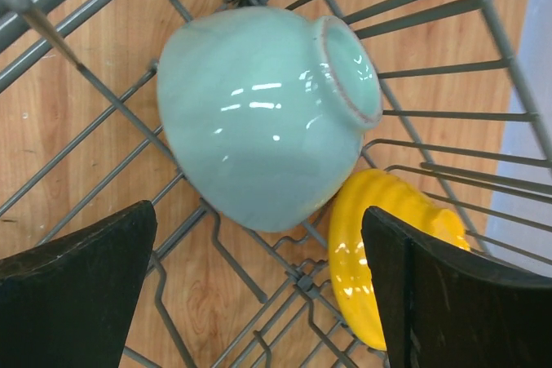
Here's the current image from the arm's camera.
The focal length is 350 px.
### To line up with the gripper, should the yellow bowl seen at x=372, y=188 travel right or left across the picture?
left

### i need to know: does the pale teal bowl seen at x=268, y=90 go farther from the camera or closer to the camera when it's moved to the yellow bowl seen at x=372, y=188?
farther

### The pale teal bowl seen at x=268, y=90: which way does the yellow bowl seen at x=372, y=188 have to move to get there, right or left?
left

### Toward the yellow bowl seen at x=372, y=188 in the image: is the pale teal bowl seen at x=268, y=90 moved up or down?
down

